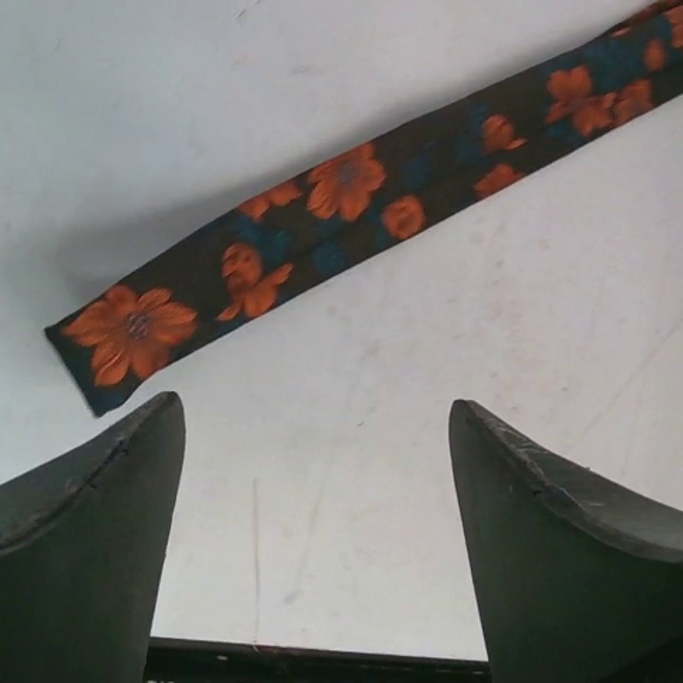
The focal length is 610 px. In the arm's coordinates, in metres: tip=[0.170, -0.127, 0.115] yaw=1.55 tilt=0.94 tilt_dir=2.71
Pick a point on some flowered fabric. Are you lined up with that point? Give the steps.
Flowered fabric: at (374, 195)
Spot straight below the gripper: (175, 372)
Error right in the picture ≈ 0.092 m
Error up in the picture ≈ 0.081 m
Picture right, in the arm's axes = (cos(yaw), sin(yaw)) = (cos(1.55), sin(1.55)) = (0.021, 1.000)
Picture up, in the arm's axes = (-sin(yaw), cos(yaw)) = (-1.000, 0.021)
Move = error right × picture right + error up × picture up = 0.092 × (0.021, 1.000) + 0.081 × (-1.000, 0.021) = (-0.079, 0.094) m
Goal = tip + move = (0.170, -0.127) + (-0.079, 0.094) = (0.091, -0.033) m
Distance to move = √((-0.079)² + 0.094²) = 0.123 m
Lined up (within 0.02 m)? 0.123 ≥ 0.02, so no
